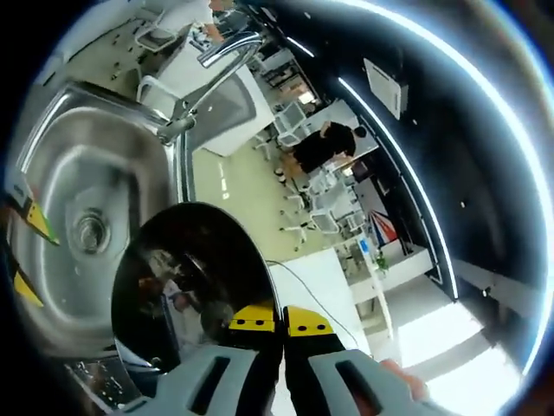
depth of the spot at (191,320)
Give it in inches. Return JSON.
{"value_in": 5.7}
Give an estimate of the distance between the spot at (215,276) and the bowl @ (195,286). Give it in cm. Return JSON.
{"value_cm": 2.9}
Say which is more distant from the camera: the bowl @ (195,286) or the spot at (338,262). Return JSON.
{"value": "spot at (338,262)"}
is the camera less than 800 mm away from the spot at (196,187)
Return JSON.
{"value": false}
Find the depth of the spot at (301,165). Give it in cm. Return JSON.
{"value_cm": 291.9}
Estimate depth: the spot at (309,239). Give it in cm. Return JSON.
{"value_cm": 302.0}
